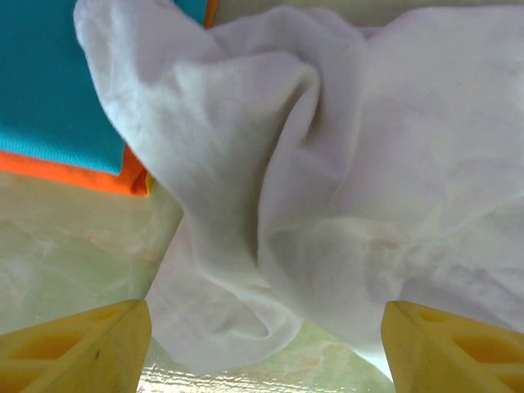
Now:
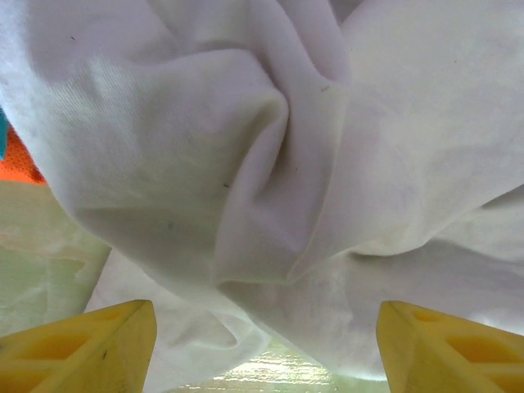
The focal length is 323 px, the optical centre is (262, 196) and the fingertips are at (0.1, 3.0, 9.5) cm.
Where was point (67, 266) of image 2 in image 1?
[144, 264]
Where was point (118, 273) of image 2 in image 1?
[172, 268]
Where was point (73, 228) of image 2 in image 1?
[150, 232]
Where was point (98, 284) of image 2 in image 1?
[156, 278]
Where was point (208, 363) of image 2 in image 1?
[244, 351]
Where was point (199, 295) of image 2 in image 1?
[238, 286]
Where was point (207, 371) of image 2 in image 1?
[244, 358]
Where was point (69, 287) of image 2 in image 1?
[144, 282]
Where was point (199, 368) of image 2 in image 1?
[237, 355]
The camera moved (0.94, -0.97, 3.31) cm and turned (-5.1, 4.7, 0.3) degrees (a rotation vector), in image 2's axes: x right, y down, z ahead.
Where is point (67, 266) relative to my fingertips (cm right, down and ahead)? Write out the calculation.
In image 1: (144, 264)
Lens distortion: small
Corrected for the turn = (144, 264) rotated by (5.1, -4.7, -0.3) degrees = (115, 237)
Shift in x = 115 - 67 = 48 px
Pixels from centre = 115 - 262 = -147 px
Depth = (focal length * move right - pixels from centre * move ahead) / shift = (323 * 0.94 - (-147) * 3.31) / 48 = (303.62 - (-486.57)) / 48 = 790.19 / 48 = 16.5 cm
Right of the camera = (x - centre x) * depth / focal length = (67 - 262) * 16.5 / 323 = -10.0 cm
Down from the camera = (y - centre y) * depth / focal length = (266 - 196) * 16.5 / 323 = 3.6 cm
From the fingertips = (right, down, depth) - fingertips = (-10.0, 3.6, 16.5) - (0.1, 3.0, 9.5) = (-10.1, 0.6, 7.0) cm
Between the fingers? no
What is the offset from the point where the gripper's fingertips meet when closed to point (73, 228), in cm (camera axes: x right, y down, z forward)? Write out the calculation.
In image 1: (150, 232)
Lens distortion: small
Corrected for the turn = (150, 232) rotated by (5.1, -4.7, -0.3) degrees = (120, 204)
Shift in x = 120 - 73 = 47 px
Pixels from centre = 120 - 262 = -142 px
Depth = (focal length * move right - pixels from centre * move ahead) / shift = (323 * 0.94 - (-142) * 3.31) / 47 = (303.62 - (-470.02)) / 47 = 773.64 / 47 = 16.5 cm
Right of the camera = (x - centre x) * depth / focal length = (73 - 262) * 16.5 / 323 = -9.7 cm
Down from the camera = (y - centre y) * depth / focal length = (228 - 196) * 16.5 / 323 = 1.6 cm
From the fingertips = (right, down, depth) - fingertips = (-9.7, 1.6, 16.5) - (0.1, 3.0, 9.5) = (-9.8, -1.4, 7.0) cm
Between the fingers? no
